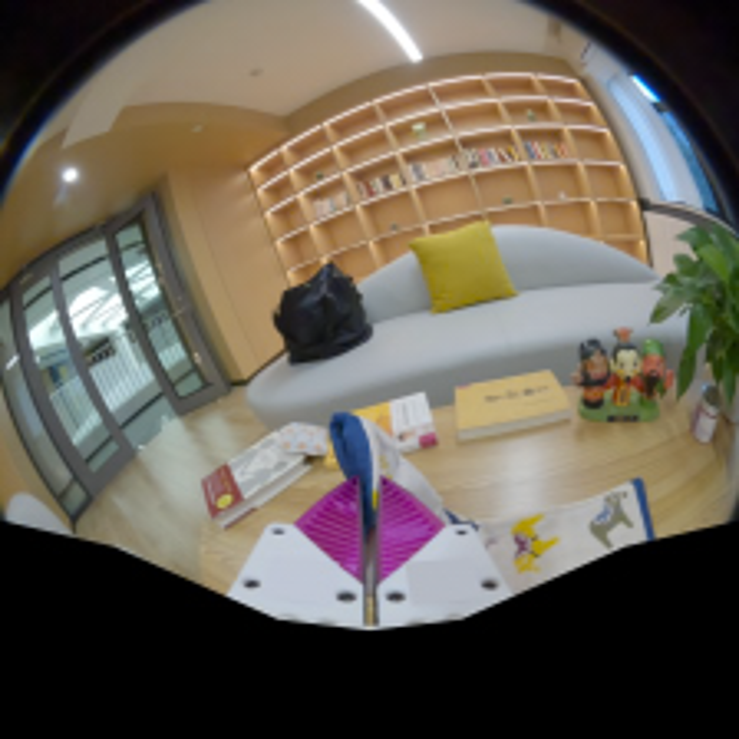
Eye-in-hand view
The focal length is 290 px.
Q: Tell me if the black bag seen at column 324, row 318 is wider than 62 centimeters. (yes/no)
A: No.
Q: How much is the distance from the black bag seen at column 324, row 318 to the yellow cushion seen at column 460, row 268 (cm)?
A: ~63.0 centimeters.
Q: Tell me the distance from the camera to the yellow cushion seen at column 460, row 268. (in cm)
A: ~118.2 centimeters.
